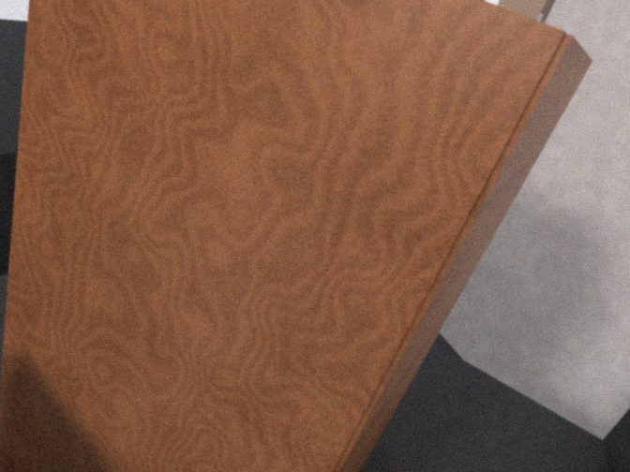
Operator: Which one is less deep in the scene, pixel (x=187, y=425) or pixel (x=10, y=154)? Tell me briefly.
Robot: Pixel (x=187, y=425) is nearer the lens.
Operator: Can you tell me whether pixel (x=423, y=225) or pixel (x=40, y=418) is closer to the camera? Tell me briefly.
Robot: Closer: pixel (x=423, y=225)
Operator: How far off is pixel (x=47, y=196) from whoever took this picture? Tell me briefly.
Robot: It's about 15.6 inches away.
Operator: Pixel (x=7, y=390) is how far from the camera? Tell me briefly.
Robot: Somewhere near 20.0 inches.
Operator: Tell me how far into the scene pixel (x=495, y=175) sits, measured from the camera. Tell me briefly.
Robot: Roughly 9.3 inches from the viewpoint.
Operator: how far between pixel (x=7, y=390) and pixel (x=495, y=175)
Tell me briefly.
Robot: I get 19.7 inches.
